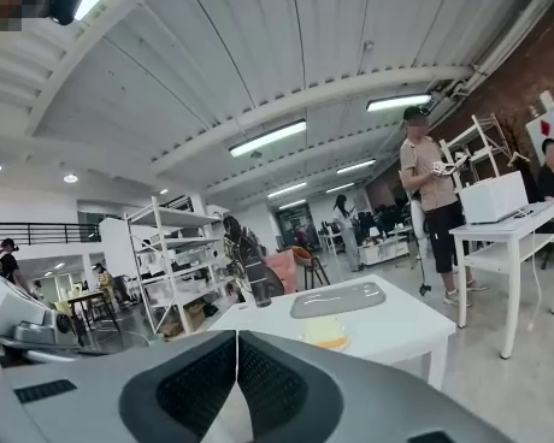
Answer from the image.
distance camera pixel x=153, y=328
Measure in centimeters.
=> 176.3
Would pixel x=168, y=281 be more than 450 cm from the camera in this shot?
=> no
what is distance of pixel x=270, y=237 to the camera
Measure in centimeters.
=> 539.5
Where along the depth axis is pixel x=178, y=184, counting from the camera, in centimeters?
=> 346.0
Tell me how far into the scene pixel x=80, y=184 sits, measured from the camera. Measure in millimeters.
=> 4484
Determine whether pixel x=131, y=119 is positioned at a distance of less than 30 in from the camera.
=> no
